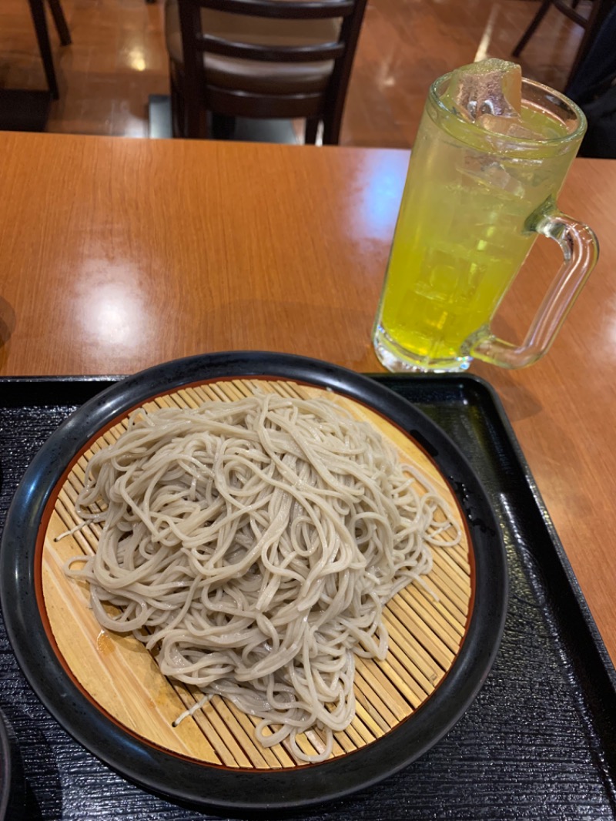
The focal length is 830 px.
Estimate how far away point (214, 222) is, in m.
0.636
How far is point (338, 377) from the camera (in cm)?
48.7
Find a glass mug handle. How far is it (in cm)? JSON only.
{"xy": [554, 298], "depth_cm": 47.9}
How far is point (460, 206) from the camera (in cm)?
46.5
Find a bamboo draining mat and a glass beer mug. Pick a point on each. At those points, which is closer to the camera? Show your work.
Bamboo draining mat: at (219, 718), depth: about 37.4 cm
Glass beer mug: at (481, 222), depth: about 46.8 cm
Compare the depths: 37.4 < 46.8
Closer to the camera: bamboo draining mat
